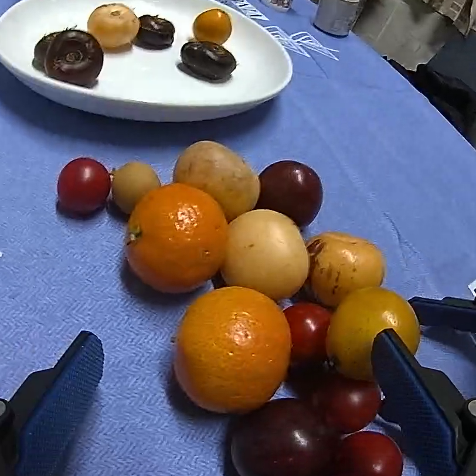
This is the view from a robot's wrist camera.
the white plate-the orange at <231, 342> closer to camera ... The orange.
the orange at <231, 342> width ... 1.5 inches.
